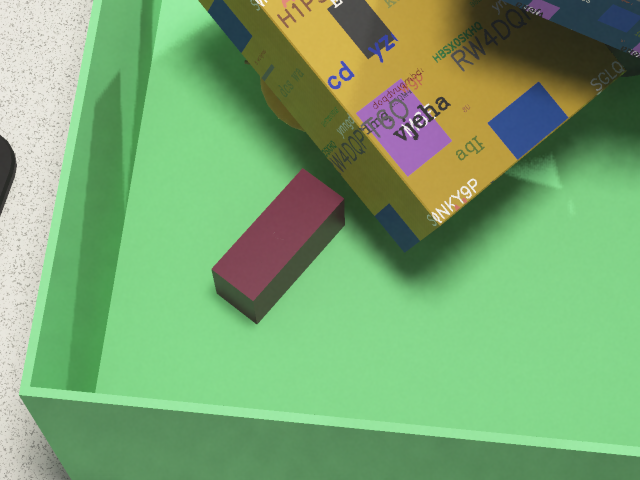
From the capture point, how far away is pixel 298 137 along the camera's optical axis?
1.071 metres

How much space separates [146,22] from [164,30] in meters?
0.042

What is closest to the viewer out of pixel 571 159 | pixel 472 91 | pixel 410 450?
pixel 410 450

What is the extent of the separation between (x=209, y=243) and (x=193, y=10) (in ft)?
0.562

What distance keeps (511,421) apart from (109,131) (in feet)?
0.973

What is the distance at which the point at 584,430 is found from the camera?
38.96 inches

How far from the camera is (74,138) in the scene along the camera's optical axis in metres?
0.887

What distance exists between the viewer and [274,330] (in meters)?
1.019

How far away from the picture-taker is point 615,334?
101.3cm

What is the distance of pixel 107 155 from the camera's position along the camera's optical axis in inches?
38.45

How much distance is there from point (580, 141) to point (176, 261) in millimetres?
271

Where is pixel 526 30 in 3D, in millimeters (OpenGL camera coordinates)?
(122, 124, -975)

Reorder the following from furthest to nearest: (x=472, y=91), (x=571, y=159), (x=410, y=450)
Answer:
(x=571, y=159) > (x=472, y=91) > (x=410, y=450)

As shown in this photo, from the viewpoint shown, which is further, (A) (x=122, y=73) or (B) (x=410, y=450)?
(A) (x=122, y=73)

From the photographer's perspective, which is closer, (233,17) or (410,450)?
(410,450)

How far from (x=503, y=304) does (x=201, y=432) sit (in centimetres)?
24.8

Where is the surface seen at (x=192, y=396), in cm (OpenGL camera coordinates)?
(-7.8, -9.5, -100.4)

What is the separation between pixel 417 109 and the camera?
3.086 ft

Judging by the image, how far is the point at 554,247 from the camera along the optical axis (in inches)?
40.82

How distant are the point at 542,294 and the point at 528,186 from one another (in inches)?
2.92

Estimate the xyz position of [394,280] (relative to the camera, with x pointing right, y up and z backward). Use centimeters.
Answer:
(4.7, -2.5, -103.0)

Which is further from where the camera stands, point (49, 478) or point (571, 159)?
point (571, 159)

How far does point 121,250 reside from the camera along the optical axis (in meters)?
1.043
